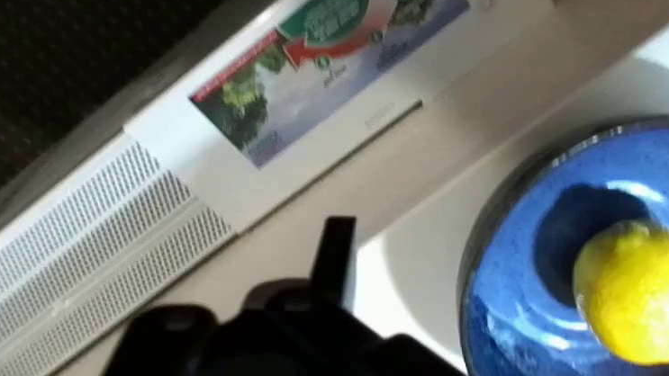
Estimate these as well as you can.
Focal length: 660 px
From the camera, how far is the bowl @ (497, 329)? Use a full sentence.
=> In this image, the depth of the bowl @ (497, 329) is roughly 342 millimetres.
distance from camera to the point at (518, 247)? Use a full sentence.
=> The point at (518, 247) lies at roughly 340 millimetres from the camera.
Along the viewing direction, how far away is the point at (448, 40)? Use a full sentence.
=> From the viewpoint of this photo, the point at (448, 40) is 470 millimetres away.
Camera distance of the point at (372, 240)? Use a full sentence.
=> Measured from the camera, the point at (372, 240) is 349 millimetres away.
